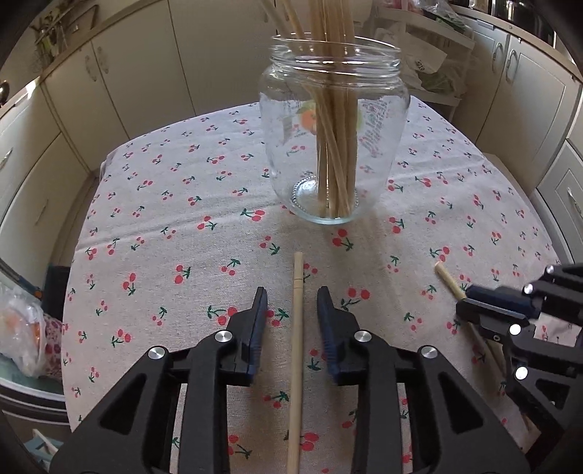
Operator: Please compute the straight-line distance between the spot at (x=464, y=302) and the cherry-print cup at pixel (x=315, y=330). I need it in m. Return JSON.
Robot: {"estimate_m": null}
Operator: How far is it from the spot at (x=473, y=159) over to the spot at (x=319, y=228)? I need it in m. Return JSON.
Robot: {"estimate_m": 0.240}
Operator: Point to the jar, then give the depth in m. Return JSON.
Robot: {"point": [333, 131], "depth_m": 0.118}
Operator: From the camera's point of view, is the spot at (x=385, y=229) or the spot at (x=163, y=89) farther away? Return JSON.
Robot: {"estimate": "spot at (x=163, y=89)"}
